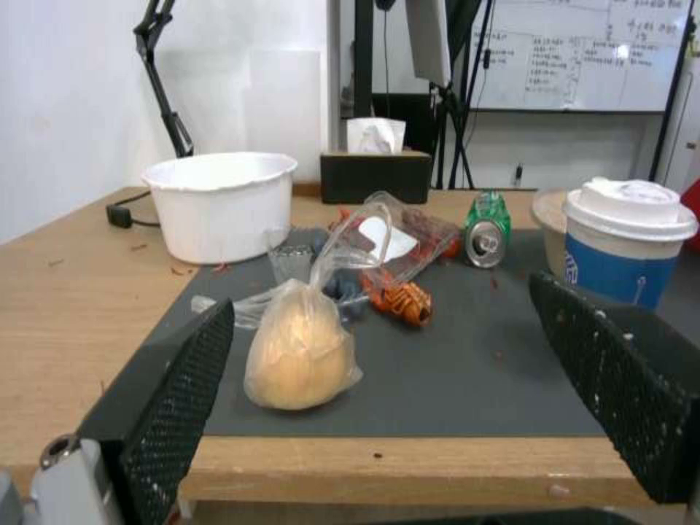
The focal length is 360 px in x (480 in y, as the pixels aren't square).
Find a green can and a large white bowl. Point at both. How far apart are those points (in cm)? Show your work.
Green can: pixel (488, 229), depth ≈ 49.0 cm
Large white bowl: pixel (218, 200), depth ≈ 46.5 cm
Gap in the image plane ≈ 36.4 cm
Depth gap = 49.0 - 46.5 = 2.5 cm
Straight-line distance = √(gap in the image plane² + depth gap²) = √(36.4² + 2.5²) = 36.5 cm
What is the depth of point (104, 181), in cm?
86.0
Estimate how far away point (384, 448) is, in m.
0.260
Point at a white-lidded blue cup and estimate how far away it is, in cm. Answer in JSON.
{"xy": [628, 240], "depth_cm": 26.4}
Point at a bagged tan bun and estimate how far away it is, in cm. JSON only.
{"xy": [298, 357], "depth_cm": 26.5}
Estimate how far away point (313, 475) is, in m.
0.245
